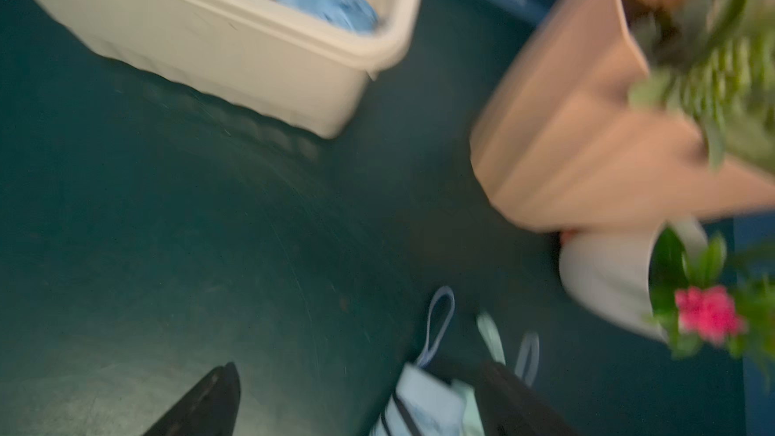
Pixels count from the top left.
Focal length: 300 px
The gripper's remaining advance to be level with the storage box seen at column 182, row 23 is 180 millimeters.
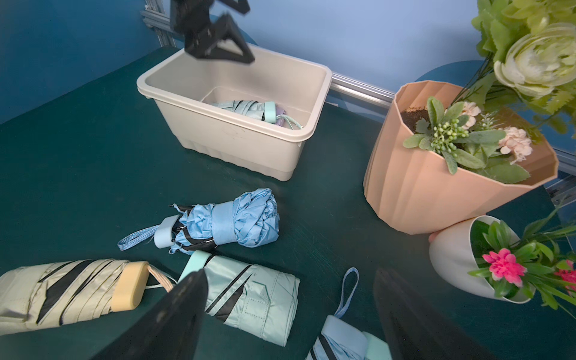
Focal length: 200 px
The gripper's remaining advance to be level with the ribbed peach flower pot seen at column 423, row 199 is 175 millimeters.
